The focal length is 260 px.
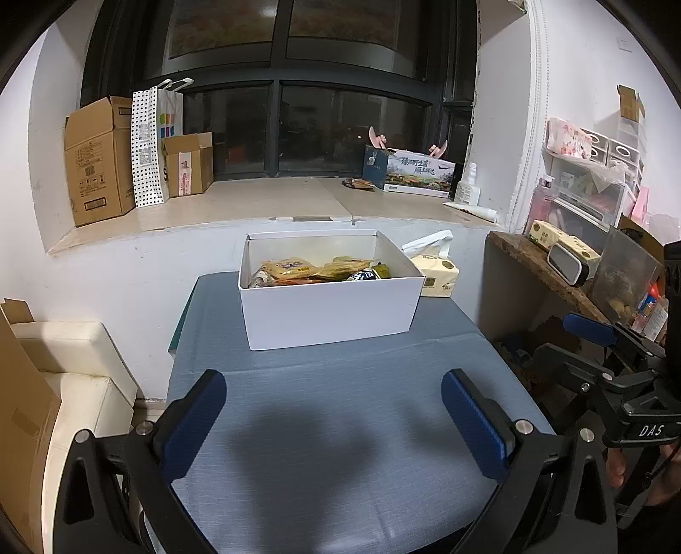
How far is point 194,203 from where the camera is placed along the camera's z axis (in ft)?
2.143

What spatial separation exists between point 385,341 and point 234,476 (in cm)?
32.3

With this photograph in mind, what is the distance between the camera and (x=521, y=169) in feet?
2.026

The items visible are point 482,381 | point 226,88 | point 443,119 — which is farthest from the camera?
point 443,119

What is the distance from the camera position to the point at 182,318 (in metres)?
0.621

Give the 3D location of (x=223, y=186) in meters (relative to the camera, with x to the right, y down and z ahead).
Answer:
(-0.409, -0.395, 0.834)

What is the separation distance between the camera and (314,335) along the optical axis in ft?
1.360

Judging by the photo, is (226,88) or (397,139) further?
(397,139)

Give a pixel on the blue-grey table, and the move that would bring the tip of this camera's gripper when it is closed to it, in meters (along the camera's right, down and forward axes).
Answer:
(341,426), offset (0.007, 0.136, 0.179)

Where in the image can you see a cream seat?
[68,367]

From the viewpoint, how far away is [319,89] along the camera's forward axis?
829 millimetres

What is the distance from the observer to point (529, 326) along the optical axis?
3.842 ft

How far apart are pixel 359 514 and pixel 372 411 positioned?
0.484ft

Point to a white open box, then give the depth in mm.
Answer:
[328, 315], 397 mm

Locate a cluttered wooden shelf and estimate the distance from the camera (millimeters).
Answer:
[549, 273], 515 millimeters

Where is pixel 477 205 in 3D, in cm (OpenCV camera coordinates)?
(53.0, -33.5, 83.7)

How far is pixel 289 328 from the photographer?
0.393 m

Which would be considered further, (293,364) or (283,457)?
(293,364)

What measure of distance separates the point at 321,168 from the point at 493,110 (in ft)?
2.481

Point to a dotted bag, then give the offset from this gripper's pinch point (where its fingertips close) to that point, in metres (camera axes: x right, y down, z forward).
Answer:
(149, 145), offset (-0.571, -0.493, 0.420)

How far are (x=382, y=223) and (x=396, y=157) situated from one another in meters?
0.378

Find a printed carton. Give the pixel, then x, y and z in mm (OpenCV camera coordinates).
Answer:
(419, 173), at (316, -458, 875)

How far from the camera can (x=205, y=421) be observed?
8.8cm
